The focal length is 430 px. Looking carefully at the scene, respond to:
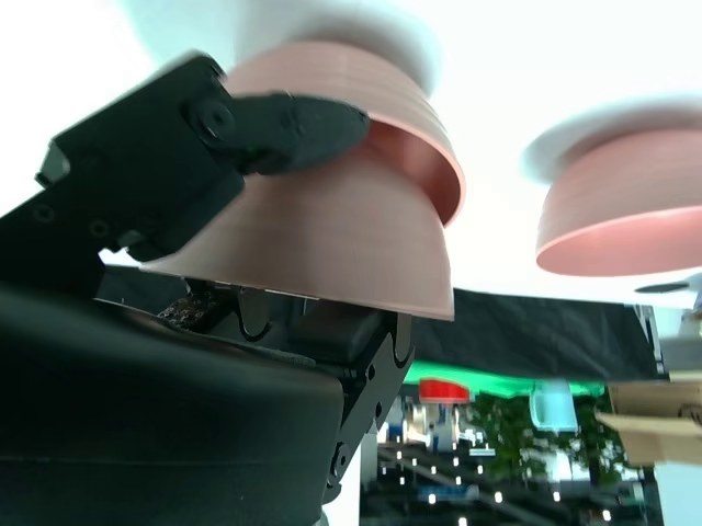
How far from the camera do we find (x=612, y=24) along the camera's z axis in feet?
0.53

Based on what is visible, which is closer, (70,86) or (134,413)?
(134,413)

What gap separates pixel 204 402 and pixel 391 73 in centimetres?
12.6

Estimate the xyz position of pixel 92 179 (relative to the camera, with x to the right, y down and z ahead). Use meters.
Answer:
(-0.042, -0.014, 0.069)

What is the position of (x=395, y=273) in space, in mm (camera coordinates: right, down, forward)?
(12, 2, 123)

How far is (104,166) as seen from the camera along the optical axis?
0.229 feet

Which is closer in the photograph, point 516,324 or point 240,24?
point 240,24

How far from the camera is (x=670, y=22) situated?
161 millimetres

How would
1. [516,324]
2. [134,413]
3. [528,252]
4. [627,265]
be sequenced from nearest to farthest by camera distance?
[134,413] < [627,265] < [528,252] < [516,324]

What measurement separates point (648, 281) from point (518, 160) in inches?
13.73

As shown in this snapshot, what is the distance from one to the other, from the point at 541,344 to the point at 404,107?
766mm

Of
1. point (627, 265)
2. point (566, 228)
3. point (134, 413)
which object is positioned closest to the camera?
point (134, 413)

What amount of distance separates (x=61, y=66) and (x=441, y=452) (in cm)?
788.2

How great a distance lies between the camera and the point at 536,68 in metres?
0.19

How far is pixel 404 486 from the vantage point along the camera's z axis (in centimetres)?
671.0

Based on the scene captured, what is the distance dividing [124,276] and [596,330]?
34.03 inches

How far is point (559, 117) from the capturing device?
0.716 feet

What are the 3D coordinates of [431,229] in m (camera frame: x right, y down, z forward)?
(0.025, -0.012, 0.142)

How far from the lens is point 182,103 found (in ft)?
0.26

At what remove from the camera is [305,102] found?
10.1 centimetres

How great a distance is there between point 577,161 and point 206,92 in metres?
0.22

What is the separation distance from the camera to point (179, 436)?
6.4cm

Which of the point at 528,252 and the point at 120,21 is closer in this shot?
the point at 120,21
